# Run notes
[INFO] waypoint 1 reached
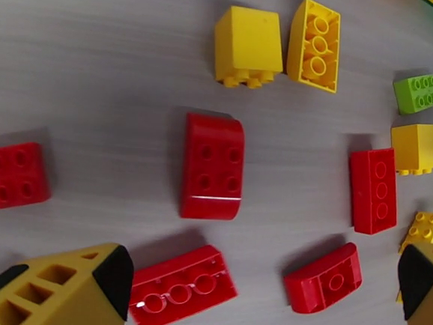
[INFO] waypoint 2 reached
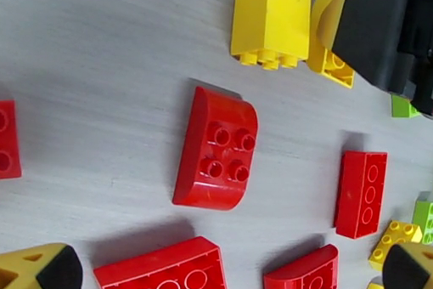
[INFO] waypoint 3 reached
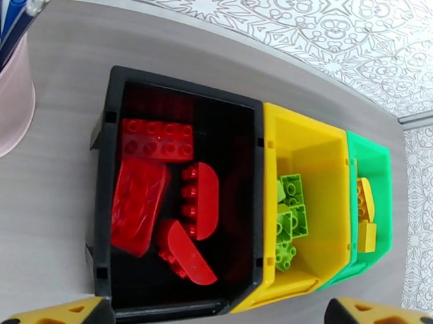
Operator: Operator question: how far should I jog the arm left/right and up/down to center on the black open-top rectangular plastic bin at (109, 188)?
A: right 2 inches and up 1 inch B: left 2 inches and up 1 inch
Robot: B
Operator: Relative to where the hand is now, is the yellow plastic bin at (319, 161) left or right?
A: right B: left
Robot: A
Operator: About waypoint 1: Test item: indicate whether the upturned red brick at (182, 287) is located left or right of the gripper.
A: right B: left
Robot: B
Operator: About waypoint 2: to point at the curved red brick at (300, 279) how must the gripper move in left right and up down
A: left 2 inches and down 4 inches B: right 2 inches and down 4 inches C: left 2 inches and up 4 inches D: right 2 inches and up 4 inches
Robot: B
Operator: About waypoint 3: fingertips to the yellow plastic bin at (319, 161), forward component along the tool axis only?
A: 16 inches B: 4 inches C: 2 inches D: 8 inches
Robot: D
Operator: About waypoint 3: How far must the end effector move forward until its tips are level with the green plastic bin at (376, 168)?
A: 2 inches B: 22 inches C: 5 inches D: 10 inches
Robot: D
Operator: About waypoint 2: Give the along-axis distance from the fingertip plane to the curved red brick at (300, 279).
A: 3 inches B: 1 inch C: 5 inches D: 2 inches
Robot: A
